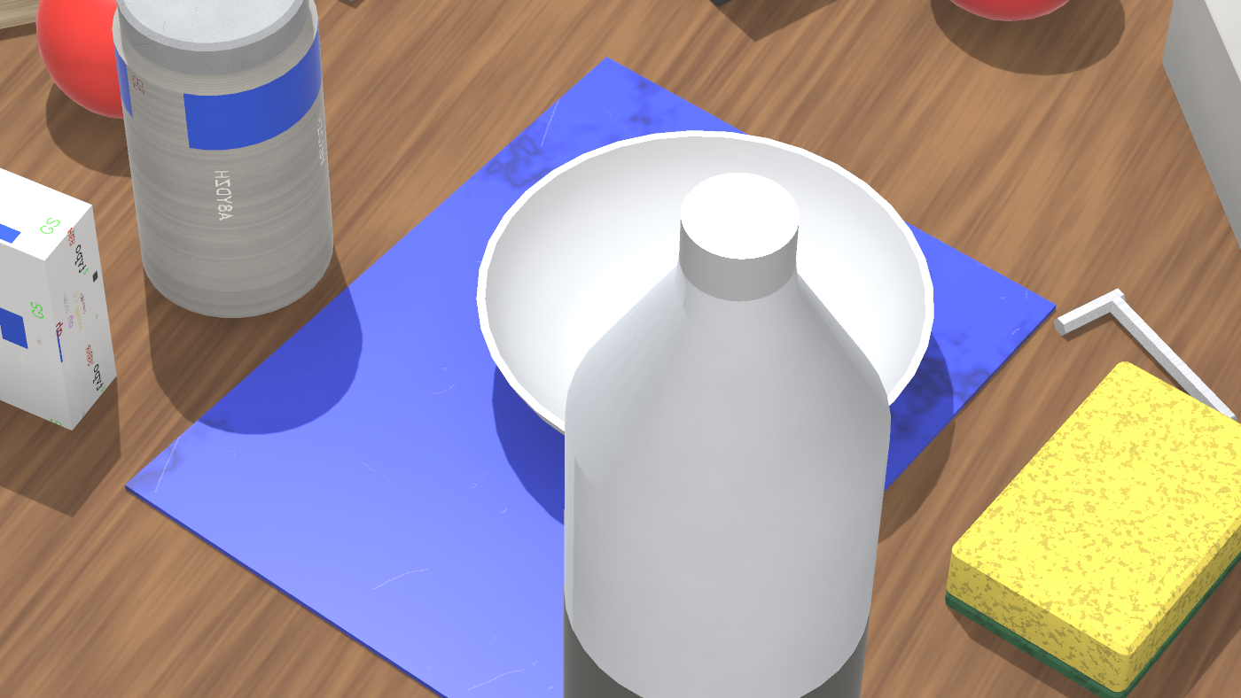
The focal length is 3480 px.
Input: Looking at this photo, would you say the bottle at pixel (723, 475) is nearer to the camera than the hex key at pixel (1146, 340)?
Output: Yes.
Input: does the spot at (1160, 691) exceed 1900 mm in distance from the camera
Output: No.
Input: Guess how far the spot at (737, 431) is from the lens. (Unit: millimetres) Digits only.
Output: 898
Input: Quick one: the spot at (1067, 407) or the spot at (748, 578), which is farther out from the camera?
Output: spot at (1067, 407)
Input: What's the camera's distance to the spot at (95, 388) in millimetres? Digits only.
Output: 1236
